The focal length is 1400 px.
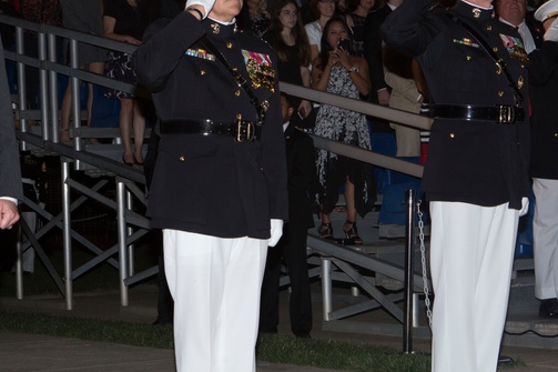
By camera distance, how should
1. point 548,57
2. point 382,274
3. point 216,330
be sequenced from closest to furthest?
point 216,330
point 548,57
point 382,274

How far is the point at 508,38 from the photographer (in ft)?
24.1

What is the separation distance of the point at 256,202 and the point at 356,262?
460 cm

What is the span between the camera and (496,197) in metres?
6.76

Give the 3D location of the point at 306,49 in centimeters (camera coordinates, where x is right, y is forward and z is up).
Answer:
(24, 1203, 117)

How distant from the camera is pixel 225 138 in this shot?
6.08 metres

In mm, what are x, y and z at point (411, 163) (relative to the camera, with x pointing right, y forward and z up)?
(920, 9802, 155)

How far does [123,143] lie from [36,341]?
98.4 inches

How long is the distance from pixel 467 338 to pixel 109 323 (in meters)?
5.27

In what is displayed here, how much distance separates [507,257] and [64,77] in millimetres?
8132

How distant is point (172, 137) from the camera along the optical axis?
20.1 ft

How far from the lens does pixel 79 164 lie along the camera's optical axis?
511 inches

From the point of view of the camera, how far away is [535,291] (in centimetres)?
1030

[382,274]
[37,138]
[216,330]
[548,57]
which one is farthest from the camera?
[37,138]

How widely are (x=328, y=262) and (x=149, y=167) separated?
9.11 ft

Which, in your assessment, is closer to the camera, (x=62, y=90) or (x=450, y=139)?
(x=450, y=139)

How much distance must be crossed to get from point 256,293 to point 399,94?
7259 millimetres

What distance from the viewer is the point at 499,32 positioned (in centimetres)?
713

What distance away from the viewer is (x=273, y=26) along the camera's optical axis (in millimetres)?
11928

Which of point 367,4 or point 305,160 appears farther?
point 367,4

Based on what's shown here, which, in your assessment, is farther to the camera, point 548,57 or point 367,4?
point 367,4

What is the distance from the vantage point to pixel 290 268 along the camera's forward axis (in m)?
10.4

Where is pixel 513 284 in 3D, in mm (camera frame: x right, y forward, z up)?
(1730, 10423, -730)
